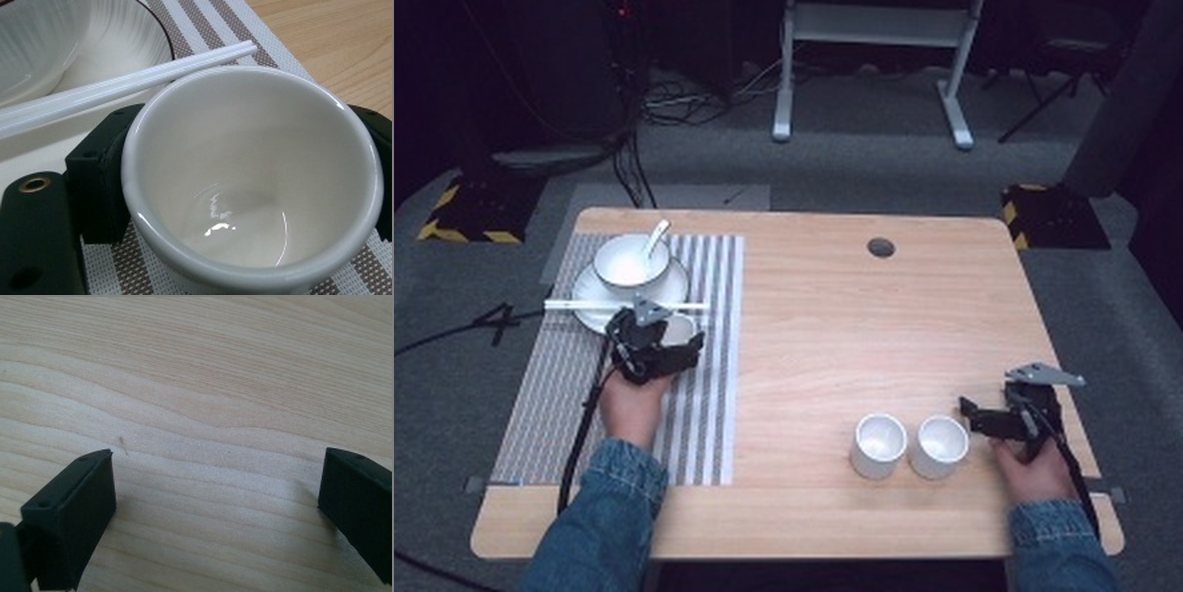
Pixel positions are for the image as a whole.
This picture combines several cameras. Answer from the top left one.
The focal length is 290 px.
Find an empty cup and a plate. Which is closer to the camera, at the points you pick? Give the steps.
Empty cup: pixel (255, 128), depth ≈ 10.7 cm
Plate: pixel (121, 48), depth ≈ 17.7 cm
Compare the depths: 10.7 < 17.7
Closer to the camera: empty cup
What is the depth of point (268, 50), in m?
0.198
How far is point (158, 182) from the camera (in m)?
0.095
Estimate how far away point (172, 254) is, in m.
0.062
